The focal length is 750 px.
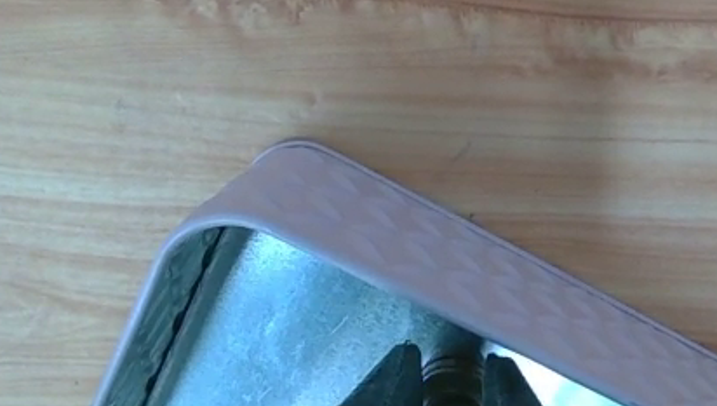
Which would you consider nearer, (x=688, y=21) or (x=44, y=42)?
(x=688, y=21)

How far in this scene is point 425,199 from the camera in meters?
0.16

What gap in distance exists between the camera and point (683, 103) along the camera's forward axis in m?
0.15

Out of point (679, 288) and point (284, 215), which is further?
point (679, 288)

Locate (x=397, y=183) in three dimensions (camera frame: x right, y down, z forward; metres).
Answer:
(0.009, -0.004, 0.157)

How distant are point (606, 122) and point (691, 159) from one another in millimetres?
20

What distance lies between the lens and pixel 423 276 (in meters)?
0.12

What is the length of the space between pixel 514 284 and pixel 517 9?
54 mm

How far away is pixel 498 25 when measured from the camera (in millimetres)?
149

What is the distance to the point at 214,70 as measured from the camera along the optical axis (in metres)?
0.16

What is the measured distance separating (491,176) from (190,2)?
0.07 metres

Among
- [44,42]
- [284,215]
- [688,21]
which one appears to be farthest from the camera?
[44,42]

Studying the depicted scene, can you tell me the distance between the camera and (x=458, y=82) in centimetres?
15.3

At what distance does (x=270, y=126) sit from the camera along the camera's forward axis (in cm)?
16.2

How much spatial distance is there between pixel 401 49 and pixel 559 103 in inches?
1.33

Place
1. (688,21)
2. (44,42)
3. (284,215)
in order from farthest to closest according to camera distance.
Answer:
(44,42)
(688,21)
(284,215)

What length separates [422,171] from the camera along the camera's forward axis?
0.522 ft

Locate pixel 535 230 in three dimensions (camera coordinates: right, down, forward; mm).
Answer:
(38, 6, 158)

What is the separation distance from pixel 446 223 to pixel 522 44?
1.53 inches

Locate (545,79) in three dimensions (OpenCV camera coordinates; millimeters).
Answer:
(38, -25, 150)

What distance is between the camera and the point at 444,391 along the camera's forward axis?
13.8cm

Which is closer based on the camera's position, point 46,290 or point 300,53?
point 300,53
